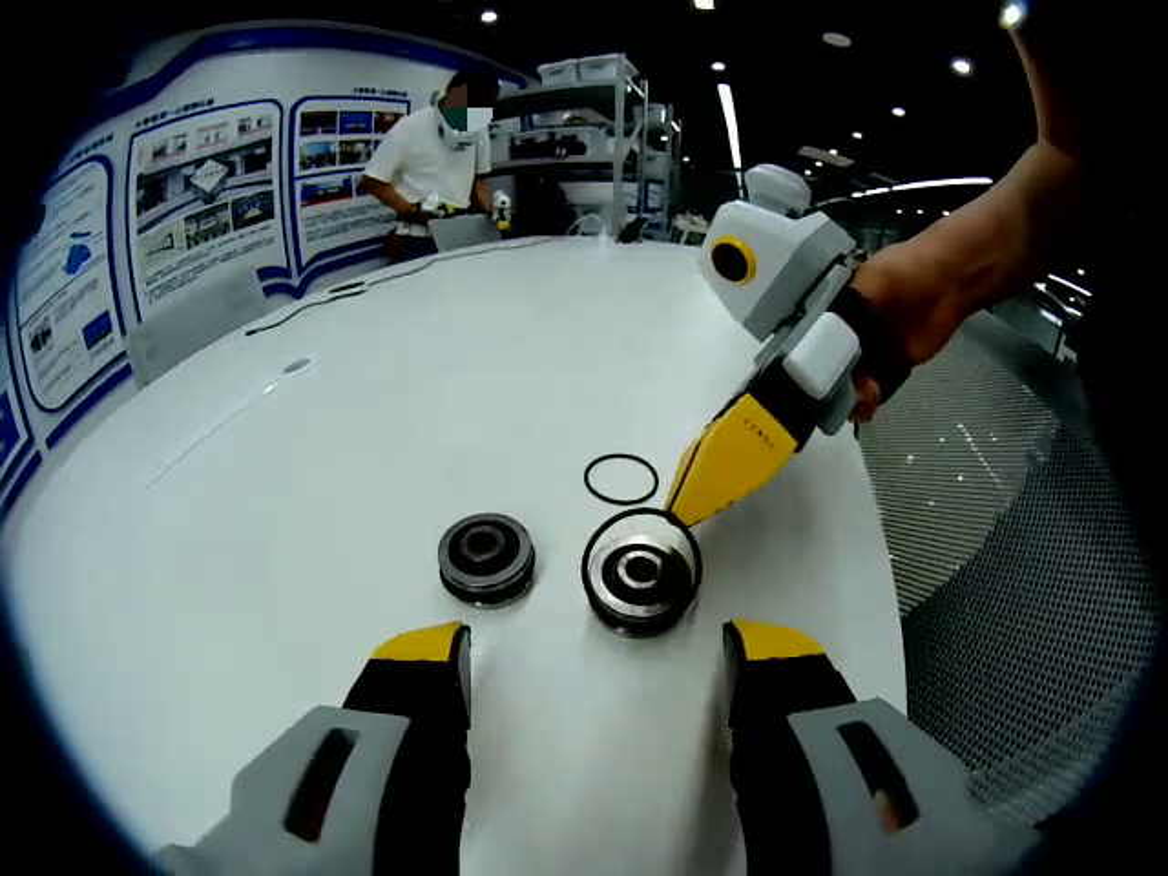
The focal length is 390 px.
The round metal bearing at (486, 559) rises 2 centimetres from the table.
